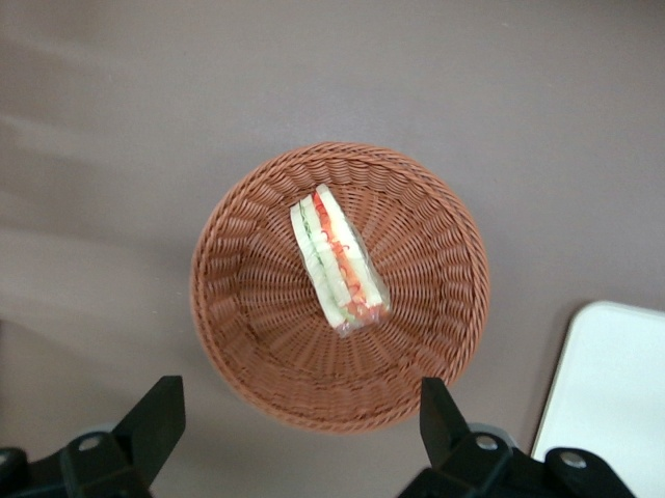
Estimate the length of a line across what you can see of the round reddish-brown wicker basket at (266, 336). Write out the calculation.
Physical size ≈ 29.0 cm
Opposite edges: (225, 379), (453, 194)
Apparent size = √((453 − 225)² + (379 − 194)²) = 294 px
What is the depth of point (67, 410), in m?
0.468
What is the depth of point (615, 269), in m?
0.447
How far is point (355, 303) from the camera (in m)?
0.320
